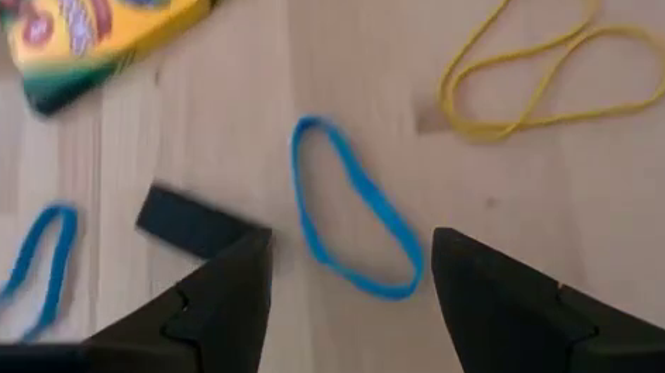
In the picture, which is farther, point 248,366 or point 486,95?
point 486,95

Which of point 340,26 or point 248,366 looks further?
point 340,26

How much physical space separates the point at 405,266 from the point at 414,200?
24 mm

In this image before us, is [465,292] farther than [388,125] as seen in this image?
No

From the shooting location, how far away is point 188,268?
18.5 cm

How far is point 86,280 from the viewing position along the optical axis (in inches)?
7.65

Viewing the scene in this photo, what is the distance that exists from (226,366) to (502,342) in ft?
0.147

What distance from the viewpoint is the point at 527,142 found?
16.4cm

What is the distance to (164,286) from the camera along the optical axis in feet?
0.609

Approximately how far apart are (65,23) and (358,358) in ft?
0.648

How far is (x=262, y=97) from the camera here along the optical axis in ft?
0.623

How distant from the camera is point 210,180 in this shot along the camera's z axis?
189 mm

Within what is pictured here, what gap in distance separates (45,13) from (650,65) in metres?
0.256

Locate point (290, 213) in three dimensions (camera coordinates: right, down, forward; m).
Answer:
(-0.016, 0.010, 0.179)

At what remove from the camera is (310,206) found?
0.582 feet

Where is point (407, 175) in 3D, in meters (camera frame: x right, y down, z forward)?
(0.028, -0.004, 0.171)

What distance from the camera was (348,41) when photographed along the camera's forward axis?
0.185 meters

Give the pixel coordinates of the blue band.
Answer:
[351, 206]
